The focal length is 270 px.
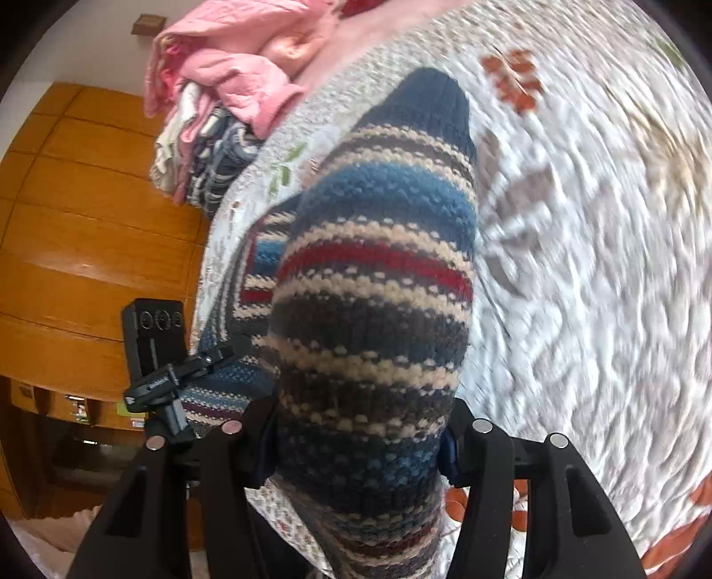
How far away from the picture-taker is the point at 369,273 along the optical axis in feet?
0.225

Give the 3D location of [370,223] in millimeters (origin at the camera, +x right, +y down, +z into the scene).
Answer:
(4, -22, 73)

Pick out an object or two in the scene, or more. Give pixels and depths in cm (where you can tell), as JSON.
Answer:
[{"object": "striped knit garment", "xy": [374, 285], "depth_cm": 6.8}, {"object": "quilt", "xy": [601, 232]}]

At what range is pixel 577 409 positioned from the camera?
94mm

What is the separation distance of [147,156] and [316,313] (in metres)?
2.338

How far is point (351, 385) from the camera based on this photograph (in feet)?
0.214

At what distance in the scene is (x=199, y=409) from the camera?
186 millimetres

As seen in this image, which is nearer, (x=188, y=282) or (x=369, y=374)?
(x=369, y=374)

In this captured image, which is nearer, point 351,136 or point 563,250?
point 351,136

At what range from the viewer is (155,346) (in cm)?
21.9

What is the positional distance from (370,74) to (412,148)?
13.60 inches

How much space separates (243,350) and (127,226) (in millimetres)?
1936

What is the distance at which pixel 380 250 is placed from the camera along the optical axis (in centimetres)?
7.0

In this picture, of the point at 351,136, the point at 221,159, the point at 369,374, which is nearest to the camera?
the point at 369,374

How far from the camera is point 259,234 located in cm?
20.7

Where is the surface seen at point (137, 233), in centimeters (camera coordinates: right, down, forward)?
(-149.2, -47.5, 137.1)

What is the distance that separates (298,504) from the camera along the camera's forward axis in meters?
0.075

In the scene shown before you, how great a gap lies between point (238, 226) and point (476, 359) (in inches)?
20.73
